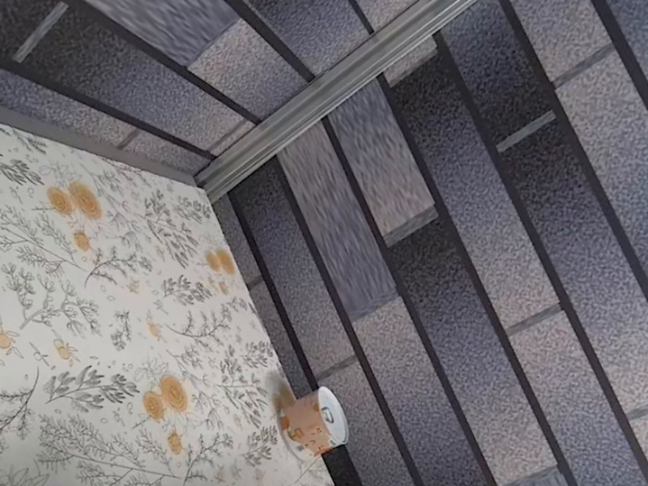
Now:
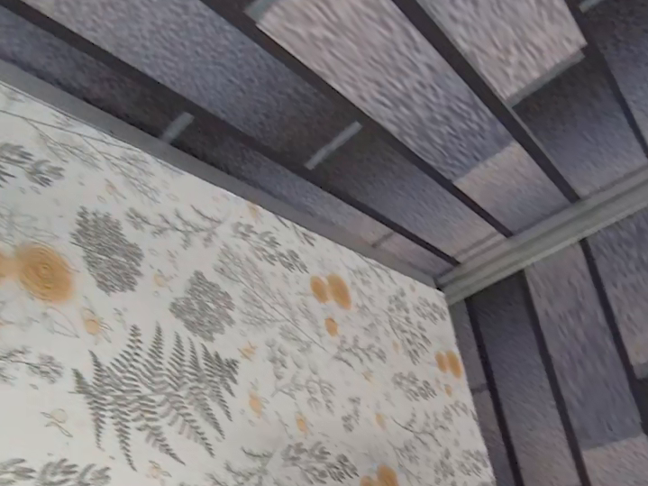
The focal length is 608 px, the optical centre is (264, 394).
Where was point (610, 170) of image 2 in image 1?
[336, 45]
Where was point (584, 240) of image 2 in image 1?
[325, 119]
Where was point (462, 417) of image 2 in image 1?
[241, 312]
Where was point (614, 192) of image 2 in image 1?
[343, 67]
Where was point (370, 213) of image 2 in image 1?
[107, 110]
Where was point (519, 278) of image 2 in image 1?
[274, 164]
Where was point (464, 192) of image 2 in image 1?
[202, 78]
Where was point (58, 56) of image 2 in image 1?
out of view
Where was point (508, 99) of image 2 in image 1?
out of view
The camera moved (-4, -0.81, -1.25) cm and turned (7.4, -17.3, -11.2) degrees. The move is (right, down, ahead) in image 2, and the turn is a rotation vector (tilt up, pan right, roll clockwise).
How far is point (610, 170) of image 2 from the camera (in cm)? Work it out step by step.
Match in image 1: (336, 45)
Lens distortion: small, but non-square pixels can throw off triangulation
Depth by eye ≈ 77.9 cm
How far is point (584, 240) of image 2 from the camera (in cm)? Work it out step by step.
Match in image 1: (325, 119)
Lens distortion: small, but non-square pixels can throw off triangulation
Depth by eye ≈ 85.1 cm
